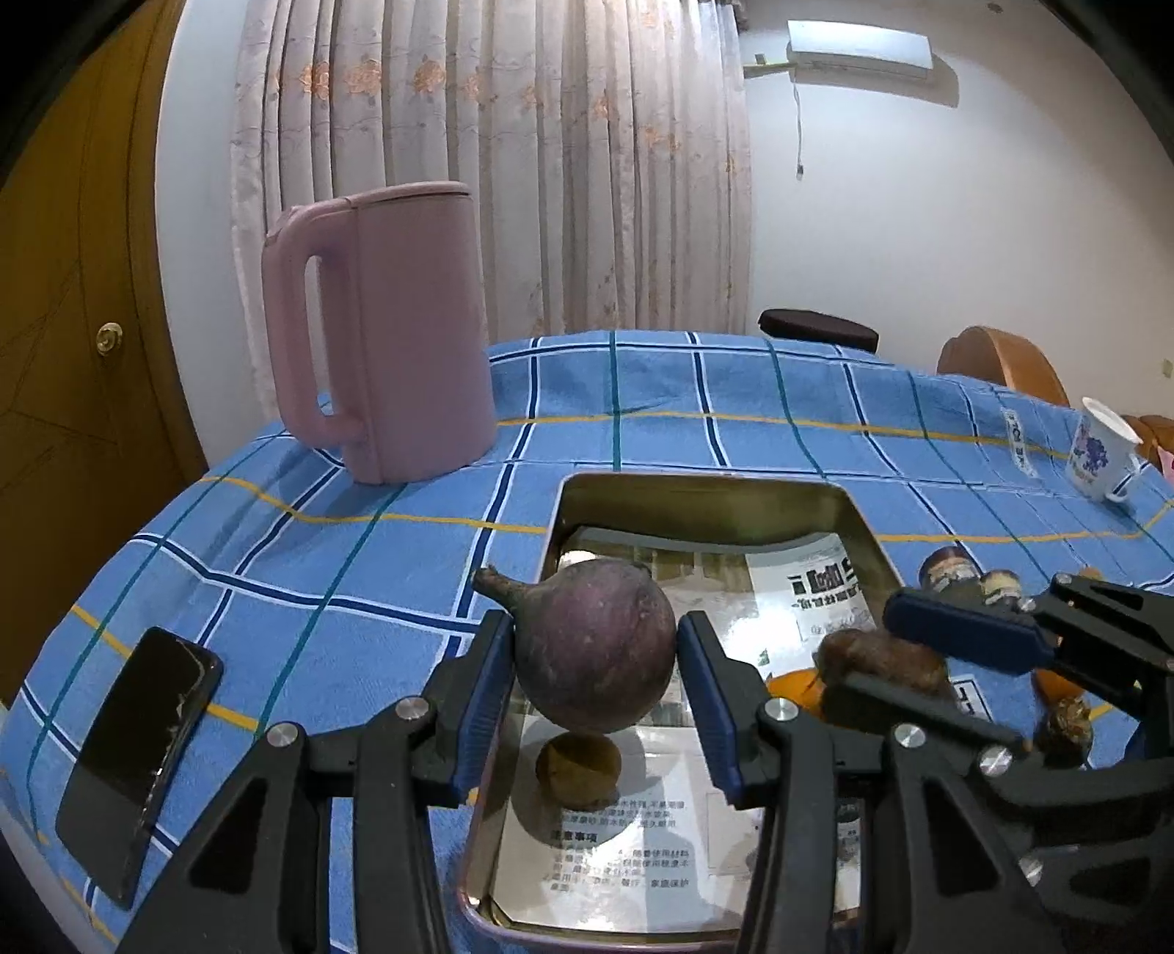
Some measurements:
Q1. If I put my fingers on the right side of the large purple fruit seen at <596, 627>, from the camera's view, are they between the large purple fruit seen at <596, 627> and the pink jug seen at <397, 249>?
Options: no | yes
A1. no

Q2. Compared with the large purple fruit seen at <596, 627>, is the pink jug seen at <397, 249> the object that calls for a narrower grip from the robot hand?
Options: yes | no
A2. no

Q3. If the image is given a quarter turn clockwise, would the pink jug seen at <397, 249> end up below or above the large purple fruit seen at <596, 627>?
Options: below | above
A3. above

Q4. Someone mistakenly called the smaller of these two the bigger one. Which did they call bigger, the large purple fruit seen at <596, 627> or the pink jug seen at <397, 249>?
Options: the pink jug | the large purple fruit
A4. the large purple fruit

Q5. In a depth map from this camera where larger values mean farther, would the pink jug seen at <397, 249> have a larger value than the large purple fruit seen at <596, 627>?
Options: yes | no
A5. yes

